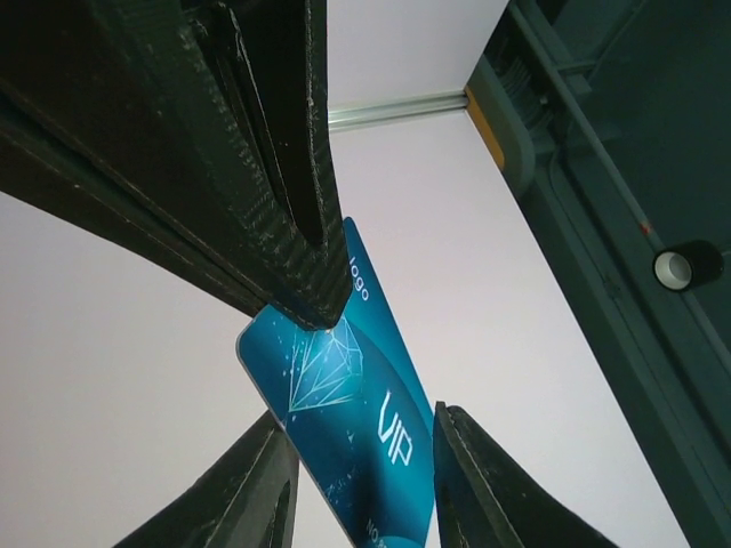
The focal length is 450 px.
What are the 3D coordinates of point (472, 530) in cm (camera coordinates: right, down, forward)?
(1.7, 3.9, 6.7)

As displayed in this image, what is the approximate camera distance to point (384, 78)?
2.494ft

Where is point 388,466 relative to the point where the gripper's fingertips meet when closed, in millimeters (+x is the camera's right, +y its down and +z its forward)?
(6, 13, 11)

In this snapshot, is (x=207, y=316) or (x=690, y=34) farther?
(x=690, y=34)

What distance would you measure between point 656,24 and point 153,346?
2.499 metres

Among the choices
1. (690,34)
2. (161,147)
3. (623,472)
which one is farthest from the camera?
(690,34)

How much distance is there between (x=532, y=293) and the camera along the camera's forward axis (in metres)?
0.690

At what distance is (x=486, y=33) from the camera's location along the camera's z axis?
743 millimetres

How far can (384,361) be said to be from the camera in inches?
4.50

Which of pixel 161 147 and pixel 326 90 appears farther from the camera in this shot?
pixel 326 90

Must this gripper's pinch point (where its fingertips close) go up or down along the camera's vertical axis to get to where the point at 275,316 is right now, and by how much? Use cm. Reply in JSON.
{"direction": "up", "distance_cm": 2.5}

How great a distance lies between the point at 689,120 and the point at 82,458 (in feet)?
7.982

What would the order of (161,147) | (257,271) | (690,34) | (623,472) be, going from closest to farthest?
1. (161,147)
2. (257,271)
3. (623,472)
4. (690,34)

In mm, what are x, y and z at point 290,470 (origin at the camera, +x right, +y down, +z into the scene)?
(-15, 41, 91)

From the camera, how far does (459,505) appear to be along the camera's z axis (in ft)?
0.250

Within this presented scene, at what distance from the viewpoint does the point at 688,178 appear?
6.561ft

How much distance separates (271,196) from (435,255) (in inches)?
24.96

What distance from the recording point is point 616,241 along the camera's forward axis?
7.485 feet

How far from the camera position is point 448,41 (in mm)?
732

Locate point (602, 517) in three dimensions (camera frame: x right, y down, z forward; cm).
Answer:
(31.1, 32.0, 57.5)

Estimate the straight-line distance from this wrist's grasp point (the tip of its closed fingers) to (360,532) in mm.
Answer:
23

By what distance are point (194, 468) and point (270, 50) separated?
56.7 cm

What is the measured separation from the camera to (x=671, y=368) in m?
2.215

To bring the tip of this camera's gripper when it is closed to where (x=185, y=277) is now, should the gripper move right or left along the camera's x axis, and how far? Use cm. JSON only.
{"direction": "left", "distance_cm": 3.1}

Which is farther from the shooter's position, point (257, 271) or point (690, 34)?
point (690, 34)

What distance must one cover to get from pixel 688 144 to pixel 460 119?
68.62 inches

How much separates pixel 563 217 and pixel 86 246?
2.402m
